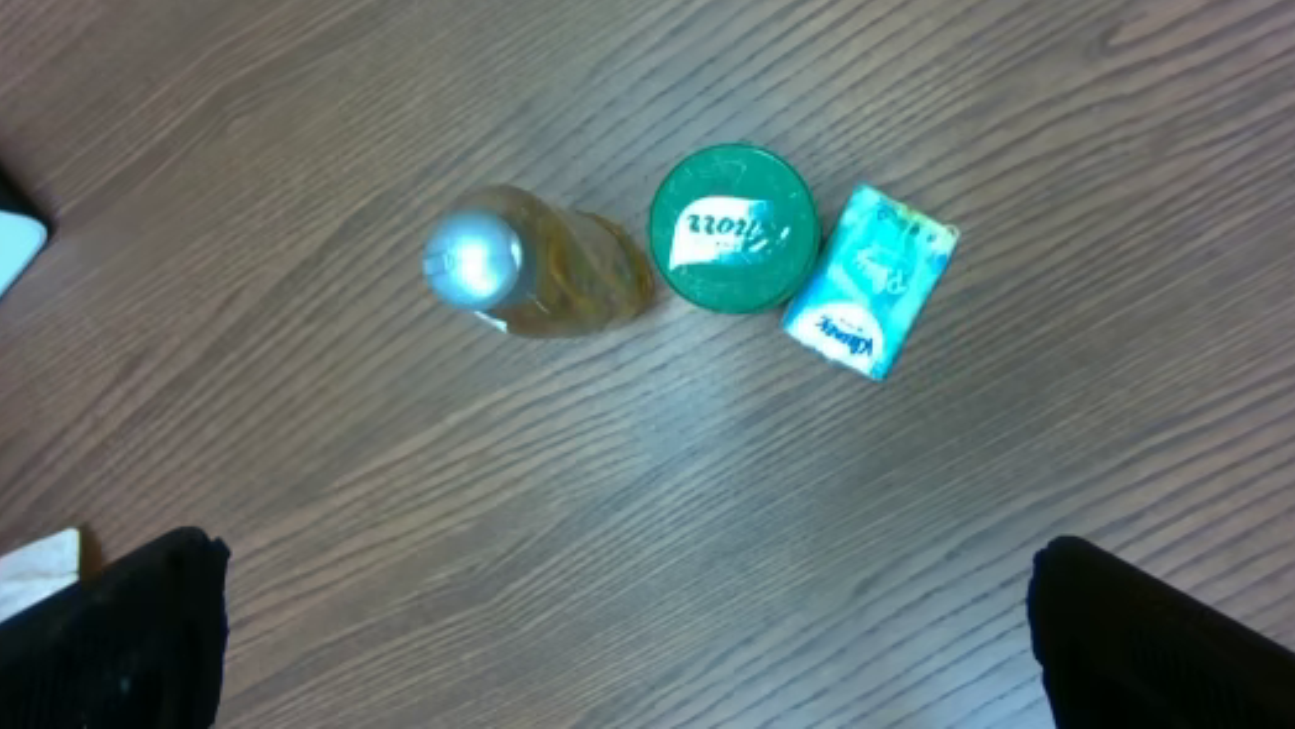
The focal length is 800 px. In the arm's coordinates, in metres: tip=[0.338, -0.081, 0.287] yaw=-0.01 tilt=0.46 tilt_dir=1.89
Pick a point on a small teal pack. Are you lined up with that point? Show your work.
Small teal pack: at (856, 307)
Where the gripper would land: (747, 359)
Error right in the picture ≈ 0.048 m
Error up in the picture ≈ 0.025 m
Picture right, in the arm's axes = (cos(yaw), sin(yaw)) = (cos(-0.01), sin(-0.01)) = (1.000, -0.010)
Picture up, in the arm's axes = (-sin(yaw), cos(yaw)) = (0.010, 1.000)
Move = error right × picture right + error up × picture up = 0.048 × (1.000, -0.010) + 0.025 × (0.010, 1.000) = (0.048, 0.025) m
Target = tip + move = (0.338, -0.081) + (0.048, 0.025) = (0.386, -0.056) m
Distance to move = √(0.048² + 0.025²) = 0.054 m
Lined up (within 0.02 m)? 0.054 ≥ 0.02, so no
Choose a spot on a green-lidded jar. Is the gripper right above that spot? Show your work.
Green-lidded jar: at (735, 221)
Where the gripper would land: (747, 359)
Error right in the picture ≈ -0.001 m
Error up in the picture ≈ 0.059 m
Picture right, in the arm's axes = (cos(yaw), sin(yaw)) = (cos(-0.01), sin(-0.01)) = (1.000, -0.010)
Picture up, in the arm's axes = (-sin(yaw), cos(yaw)) = (0.010, 1.000)
Move = error right × picture right + error up × picture up = -0.001 × (1.000, -0.010) + 0.059 × (0.010, 1.000) = (0.000, 0.059) m
Target = tip + move = (0.338, -0.081) + (0.000, 0.059) = (0.338, -0.022) m
Distance to move = √(0.000² + 0.059²) = 0.059 m
Lined up (within 0.02 m)? 0.059 ≥ 0.02, so no
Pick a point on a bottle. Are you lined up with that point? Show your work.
Bottle: at (532, 263)
Where the gripper would land: (747, 359)
Error right in the picture ≈ -0.057 m
Error up in the picture ≈ 0.041 m
Picture right, in the arm's axes = (cos(yaw), sin(yaw)) = (cos(-0.01), sin(-0.01)) = (1.000, -0.010)
Picture up, in the arm's axes = (-sin(yaw), cos(yaw)) = (0.010, 1.000)
Move = error right × picture right + error up × picture up = -0.057 × (1.000, -0.010) + 0.041 × (0.010, 1.000) = (-0.057, 0.042) m
Target = tip + move = (0.338, -0.081) + (-0.057, 0.042) = (0.281, -0.039) m
Distance to move = √((-0.057)² + 0.042²) = 0.071 m
Lined up (within 0.02 m)? 0.071 ≥ 0.02, so no
